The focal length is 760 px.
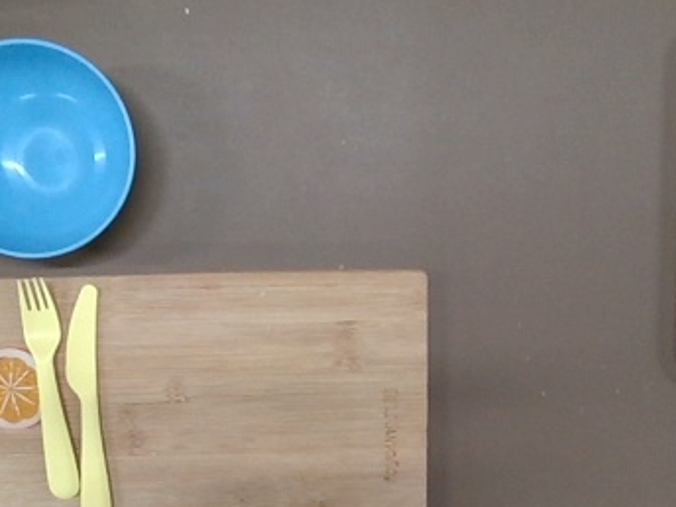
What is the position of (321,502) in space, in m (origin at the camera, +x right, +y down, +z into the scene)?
(-0.012, 0.180, 0.536)

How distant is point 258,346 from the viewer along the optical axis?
53.2cm

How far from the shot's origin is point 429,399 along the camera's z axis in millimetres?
552

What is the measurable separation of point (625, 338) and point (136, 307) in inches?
13.88

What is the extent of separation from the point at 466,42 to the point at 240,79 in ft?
0.517

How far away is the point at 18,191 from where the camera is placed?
0.520 meters

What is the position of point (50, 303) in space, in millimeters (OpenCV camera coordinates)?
(-200, 35, 521)

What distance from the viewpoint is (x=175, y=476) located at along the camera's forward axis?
20.89 inches

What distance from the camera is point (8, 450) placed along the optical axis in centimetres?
52.4

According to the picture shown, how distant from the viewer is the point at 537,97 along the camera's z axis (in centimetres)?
55.1

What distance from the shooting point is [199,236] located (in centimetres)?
54.2

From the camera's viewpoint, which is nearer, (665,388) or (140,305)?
(140,305)

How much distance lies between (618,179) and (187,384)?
0.337m

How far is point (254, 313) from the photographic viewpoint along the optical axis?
1.742 feet

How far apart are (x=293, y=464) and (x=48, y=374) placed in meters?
0.184

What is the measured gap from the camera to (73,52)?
48.5 cm

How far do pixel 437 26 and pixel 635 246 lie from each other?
20.9cm

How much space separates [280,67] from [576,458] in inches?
13.97

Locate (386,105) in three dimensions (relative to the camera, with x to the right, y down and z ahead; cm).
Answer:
(3.3, -10.1, 54.5)

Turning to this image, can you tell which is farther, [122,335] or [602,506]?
[602,506]
